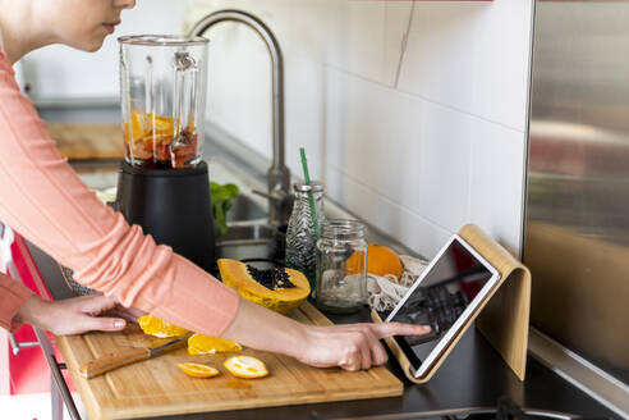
### What depth does the camera see the blender at <166, 142> at? Use meters. Number only.
2.09

### Please report the distance between the lens and the glass jar at <304, 231>. Use meters. Number only.
2.03

### How far would I have to move to get from the knife at <127, 357> to the blender at <166, 142> in a straight line? Use meters. Number only.
0.51

### Estimate how far from the lens the surface at <464, 190> is. Use meters. Number only.
2.08

### What depth would a depth sensor at the camera report for the papaya half at <266, 284>? Use meters. Number only.
1.87

### Depth estimate for the wooden tablet stand at <492, 310>, please. Use meters. Number only.
1.79

